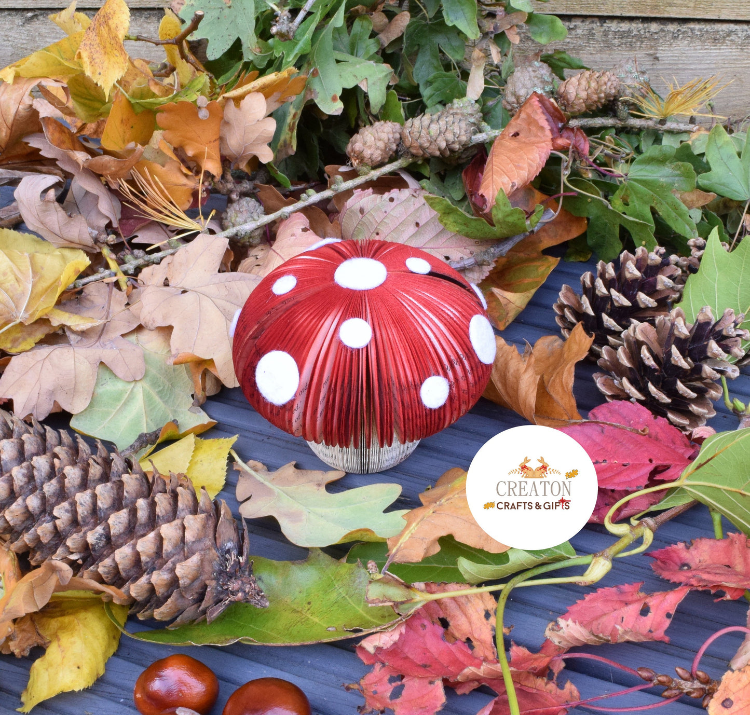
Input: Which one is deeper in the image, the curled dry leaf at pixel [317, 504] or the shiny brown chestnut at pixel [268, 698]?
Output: The curled dry leaf.
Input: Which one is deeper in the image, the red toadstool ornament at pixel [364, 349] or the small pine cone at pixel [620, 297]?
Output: The small pine cone.
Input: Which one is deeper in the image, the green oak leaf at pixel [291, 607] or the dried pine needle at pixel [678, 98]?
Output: The dried pine needle.
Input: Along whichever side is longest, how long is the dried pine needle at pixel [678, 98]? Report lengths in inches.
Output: ~2.1 inches.
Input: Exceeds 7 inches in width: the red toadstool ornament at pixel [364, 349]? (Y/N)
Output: N.
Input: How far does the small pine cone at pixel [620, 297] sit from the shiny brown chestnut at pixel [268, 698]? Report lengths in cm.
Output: ~22.7 centimetres.
